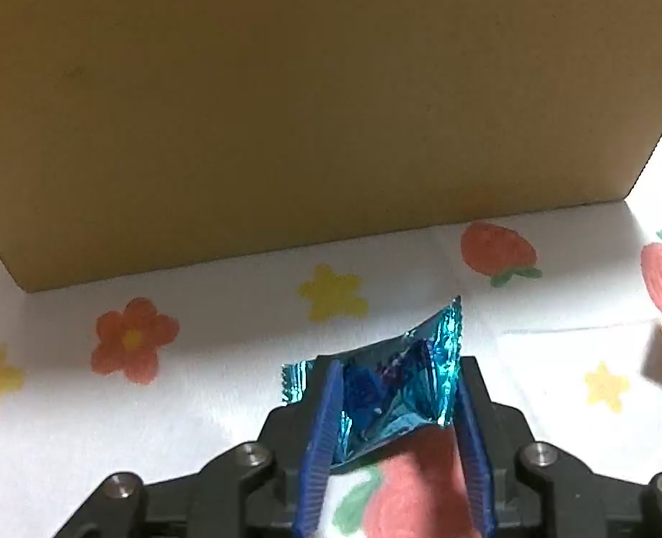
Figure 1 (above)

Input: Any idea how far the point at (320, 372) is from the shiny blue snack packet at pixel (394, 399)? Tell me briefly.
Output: 2.2 cm
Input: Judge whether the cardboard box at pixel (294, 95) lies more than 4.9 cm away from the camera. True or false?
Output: True
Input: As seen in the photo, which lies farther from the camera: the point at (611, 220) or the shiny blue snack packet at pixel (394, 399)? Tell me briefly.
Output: The farther one is the point at (611, 220).
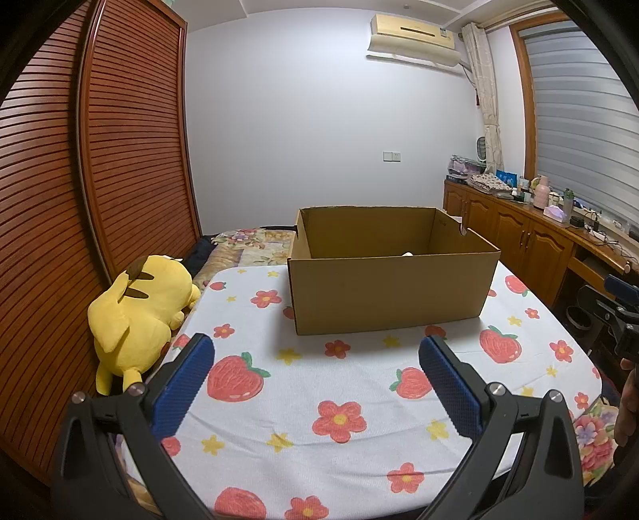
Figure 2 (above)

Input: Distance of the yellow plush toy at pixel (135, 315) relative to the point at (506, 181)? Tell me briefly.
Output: Around 244.7 cm.
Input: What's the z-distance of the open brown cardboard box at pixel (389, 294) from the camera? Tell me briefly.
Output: Roughly 30.9 cm from the viewpoint.
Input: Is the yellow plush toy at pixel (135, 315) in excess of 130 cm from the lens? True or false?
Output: False
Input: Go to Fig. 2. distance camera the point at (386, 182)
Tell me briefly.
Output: 214.4 cm.
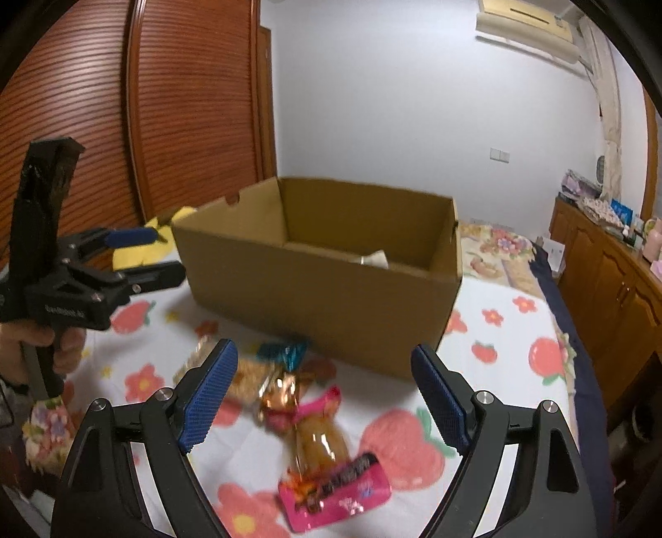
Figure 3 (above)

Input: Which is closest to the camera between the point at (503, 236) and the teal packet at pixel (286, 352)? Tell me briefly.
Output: The closer one is the teal packet at pixel (286, 352).
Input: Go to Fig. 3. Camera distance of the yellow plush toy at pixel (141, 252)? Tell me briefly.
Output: Estimated at 63.6 cm.
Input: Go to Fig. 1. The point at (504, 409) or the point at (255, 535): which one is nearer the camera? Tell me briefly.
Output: The point at (255, 535) is in front.
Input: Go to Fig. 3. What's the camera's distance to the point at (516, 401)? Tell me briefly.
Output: It's about 18.0 cm away.
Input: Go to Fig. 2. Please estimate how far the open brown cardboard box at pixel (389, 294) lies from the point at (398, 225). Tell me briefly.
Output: Straight line: 24.7 cm.
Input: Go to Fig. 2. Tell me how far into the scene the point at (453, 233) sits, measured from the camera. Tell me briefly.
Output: About 42.2 cm.
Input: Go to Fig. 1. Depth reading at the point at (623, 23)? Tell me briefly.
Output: It's 11.4 cm away.
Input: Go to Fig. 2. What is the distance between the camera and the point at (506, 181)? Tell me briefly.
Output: About 151.7 cm from the camera.
